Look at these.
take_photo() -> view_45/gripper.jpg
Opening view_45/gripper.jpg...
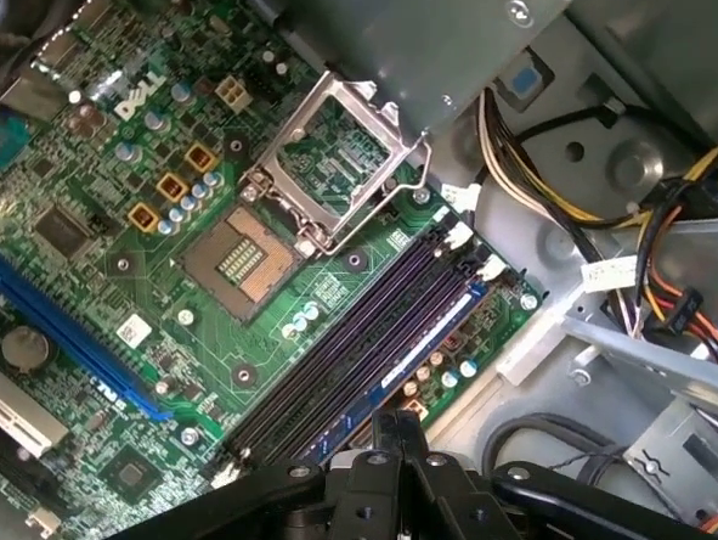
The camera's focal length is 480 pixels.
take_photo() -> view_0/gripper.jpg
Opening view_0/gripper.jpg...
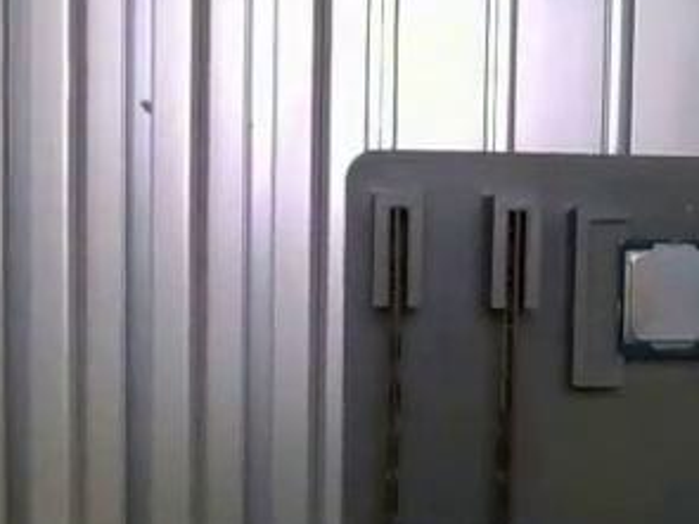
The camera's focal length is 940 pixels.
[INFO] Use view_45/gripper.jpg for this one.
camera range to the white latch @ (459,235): 8.3 inches
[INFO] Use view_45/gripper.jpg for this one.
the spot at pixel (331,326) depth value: 8.7 inches
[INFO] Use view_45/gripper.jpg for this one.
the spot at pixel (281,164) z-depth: 8.6 inches
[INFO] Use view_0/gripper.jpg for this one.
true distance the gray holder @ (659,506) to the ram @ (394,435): 3.6 inches
